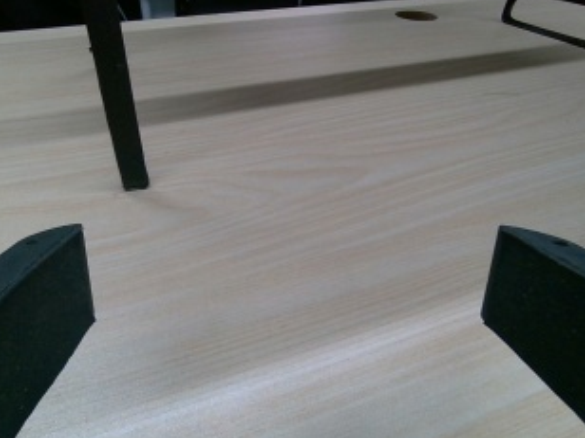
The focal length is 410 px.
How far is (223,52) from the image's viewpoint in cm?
39.9

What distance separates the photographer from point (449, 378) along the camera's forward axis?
145 mm

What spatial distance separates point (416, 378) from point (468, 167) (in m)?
0.152

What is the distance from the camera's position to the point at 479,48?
0.447 metres

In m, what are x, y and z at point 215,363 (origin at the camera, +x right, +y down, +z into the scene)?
(-0.027, 0.050, 0.141)

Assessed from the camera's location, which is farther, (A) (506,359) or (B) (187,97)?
(B) (187,97)

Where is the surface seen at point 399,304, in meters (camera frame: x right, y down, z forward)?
(0.042, 0.034, 0.168)

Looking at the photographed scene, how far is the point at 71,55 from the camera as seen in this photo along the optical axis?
0.370 m

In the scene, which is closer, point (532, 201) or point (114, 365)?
point (114, 365)

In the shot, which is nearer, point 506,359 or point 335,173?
point 506,359

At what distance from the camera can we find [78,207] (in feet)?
0.656

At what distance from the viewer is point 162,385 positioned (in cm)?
13.2

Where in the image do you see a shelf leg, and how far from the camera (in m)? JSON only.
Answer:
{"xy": [118, 97], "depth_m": 0.191}

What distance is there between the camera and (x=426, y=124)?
299 millimetres

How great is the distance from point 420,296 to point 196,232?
10.2 centimetres

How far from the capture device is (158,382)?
133 mm

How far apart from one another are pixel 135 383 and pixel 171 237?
73 mm

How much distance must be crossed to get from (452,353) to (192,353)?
93 mm
